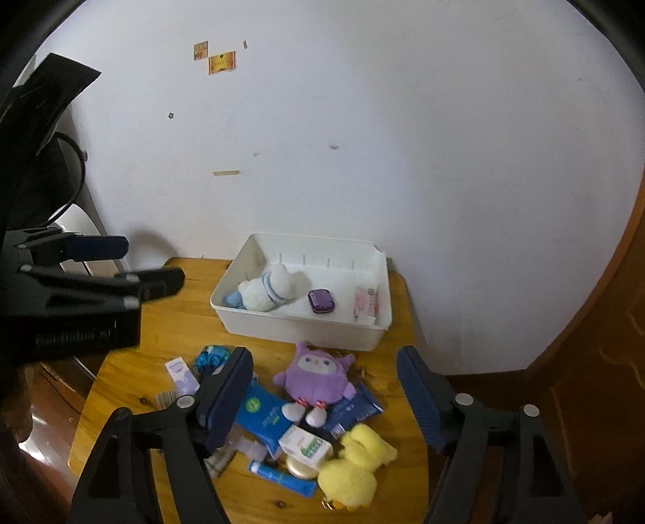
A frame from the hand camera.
Q: How far back from the lens is the purple case near [321, 301]? (in inches) Roughly is fine.
A: ~18in
Q: How far back from the lens is the small white-and-green carton near [306, 446]? (in inches) Roughly is fine.
A: ~10in
Q: How far back from the lens is the pink packet near [366, 304]? (in inches) Roughly is fine.
A: ~18in
Q: How far back from the lens is the white plush near [268, 290]? (in inches) Roughly is fine.
A: ~17in
Q: How far back from the lens is the purple plush near [317, 375]? (in inches) Roughly is fine.
A: ~12in
Q: How far back from the lens is the blue knotted toy near [212, 357]? (in inches) Roughly is fine.
A: ~14in
Q: Which is closer to where the photo was taken from, point [420, 301] or the yellow plush duck near [355, 468]?
A: The yellow plush duck near [355, 468]
